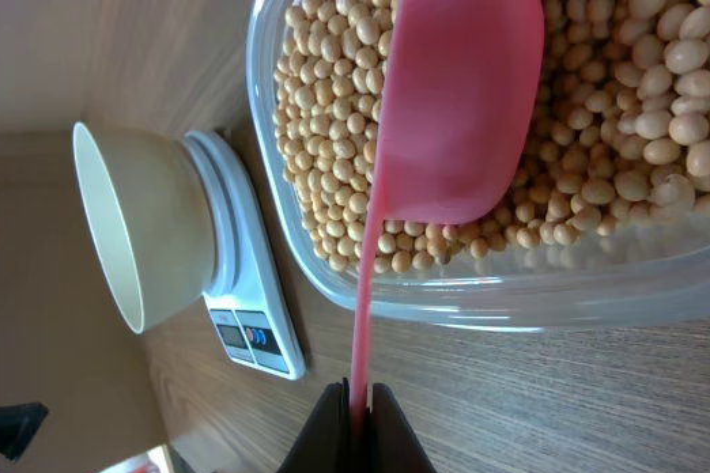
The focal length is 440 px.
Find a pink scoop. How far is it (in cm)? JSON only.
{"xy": [467, 45], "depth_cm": 9.3}
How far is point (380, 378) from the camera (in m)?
0.28
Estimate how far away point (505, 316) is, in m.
0.11
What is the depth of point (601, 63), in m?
0.11
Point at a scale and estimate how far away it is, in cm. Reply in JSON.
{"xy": [244, 298], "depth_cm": 36.5}
